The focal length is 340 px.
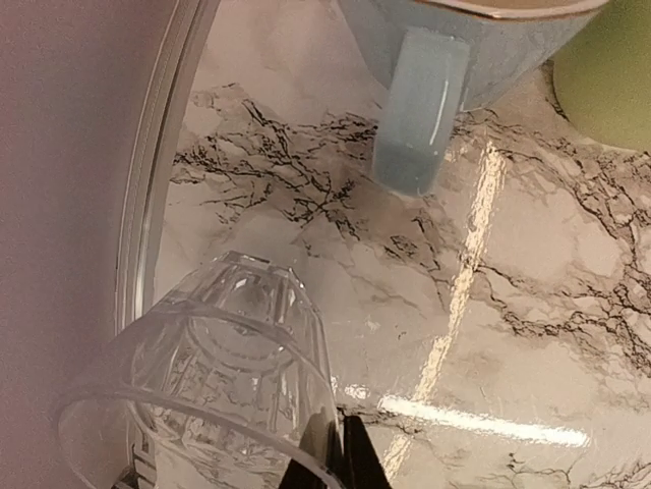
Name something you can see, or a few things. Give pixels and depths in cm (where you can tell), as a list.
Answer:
- glass (204, 357)
- wall rail (154, 173): 19.4 cm

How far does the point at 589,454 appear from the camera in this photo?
0.155 meters

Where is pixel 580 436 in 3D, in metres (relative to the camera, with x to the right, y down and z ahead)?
(0.157, 0.117, 0.156)

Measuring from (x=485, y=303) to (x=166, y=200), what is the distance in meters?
0.193

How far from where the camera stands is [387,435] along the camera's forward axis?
18.2cm

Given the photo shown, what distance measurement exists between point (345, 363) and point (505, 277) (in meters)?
0.096

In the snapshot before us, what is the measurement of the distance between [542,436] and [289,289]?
0.179 metres

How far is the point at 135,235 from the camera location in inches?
7.86

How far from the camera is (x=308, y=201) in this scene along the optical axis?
175mm

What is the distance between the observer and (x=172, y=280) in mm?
200

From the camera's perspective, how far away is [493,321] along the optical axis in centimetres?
16.2

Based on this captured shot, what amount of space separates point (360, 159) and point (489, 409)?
0.508ft

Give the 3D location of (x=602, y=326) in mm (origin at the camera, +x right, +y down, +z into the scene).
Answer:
(152, 42, 148)

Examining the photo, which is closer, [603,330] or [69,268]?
[603,330]

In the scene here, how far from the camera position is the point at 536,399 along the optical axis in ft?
0.528

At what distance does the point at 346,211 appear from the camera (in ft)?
0.564

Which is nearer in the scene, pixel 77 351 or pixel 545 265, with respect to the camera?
pixel 545 265
